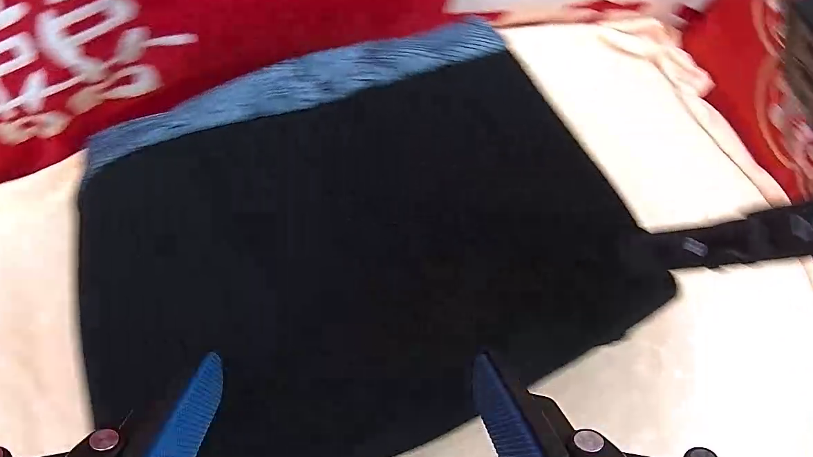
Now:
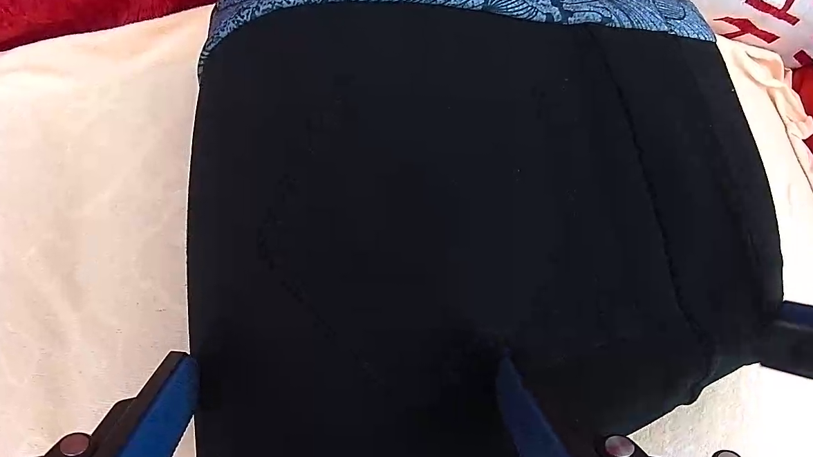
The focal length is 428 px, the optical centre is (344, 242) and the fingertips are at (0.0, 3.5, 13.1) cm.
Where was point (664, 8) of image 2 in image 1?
[441, 49]
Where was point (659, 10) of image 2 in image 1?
[434, 48]
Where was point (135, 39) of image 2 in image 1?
[48, 182]
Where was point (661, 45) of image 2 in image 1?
[435, 82]
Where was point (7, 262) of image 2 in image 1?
out of view
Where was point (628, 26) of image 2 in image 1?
[395, 80]
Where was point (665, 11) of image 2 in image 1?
[442, 52]
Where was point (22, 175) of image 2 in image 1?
out of view
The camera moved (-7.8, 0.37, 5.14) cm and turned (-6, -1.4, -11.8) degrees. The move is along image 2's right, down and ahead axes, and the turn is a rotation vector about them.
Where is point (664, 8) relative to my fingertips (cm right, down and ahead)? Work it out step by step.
In image 1: (441, 49)
Lens distortion: too large to triangulate
Depth by eye ≈ 14.8 cm
Right of the camera ≈ 16.3 cm
Down from the camera ≈ -12.0 cm
Offset = (right, down, depth) - fingertips = (16.3, -12.0, 14.8) - (0.0, 3.5, 13.1) = (16.3, -15.5, 1.7) cm
Between the fingers? no
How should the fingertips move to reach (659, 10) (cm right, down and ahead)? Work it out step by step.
In image 1: (434, 48)
Lens distortion: too large to triangulate
Depth by eye ≈ 14.7 cm
Right of the camera ≈ 15.8 cm
Down from the camera ≈ -11.7 cm
Offset = (right, down, depth) - fingertips = (15.8, -11.7, 14.7) - (0.0, 3.5, 13.1) = (15.8, -15.2, 1.6) cm
Between the fingers? no
